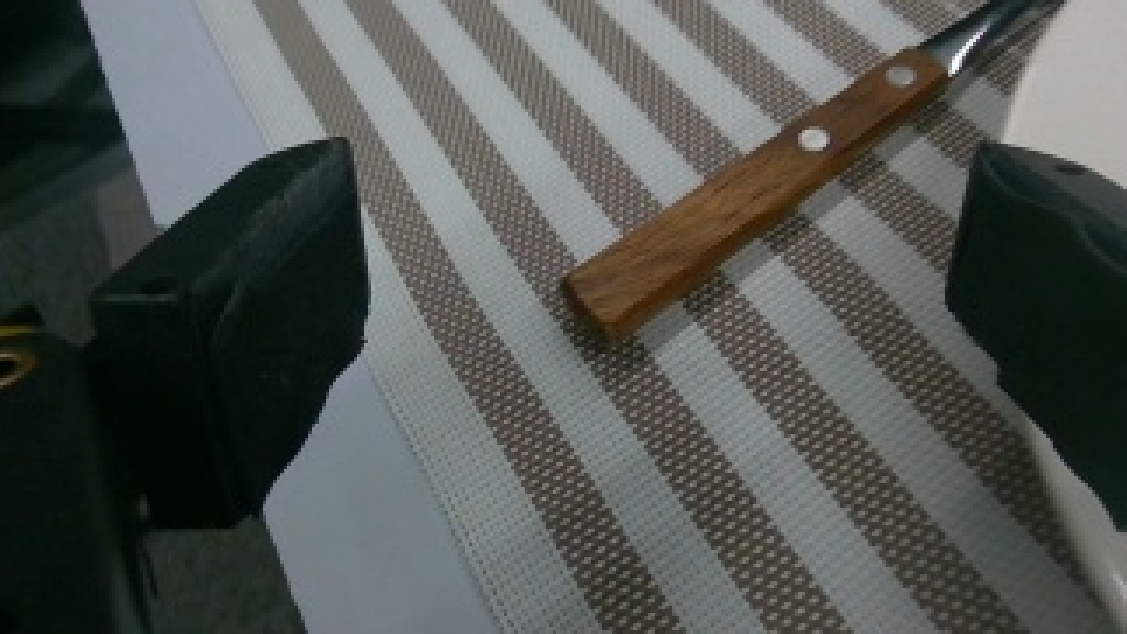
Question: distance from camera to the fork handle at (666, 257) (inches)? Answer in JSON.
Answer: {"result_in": 5.8}

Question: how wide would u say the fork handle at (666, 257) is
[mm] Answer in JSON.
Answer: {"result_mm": 15}

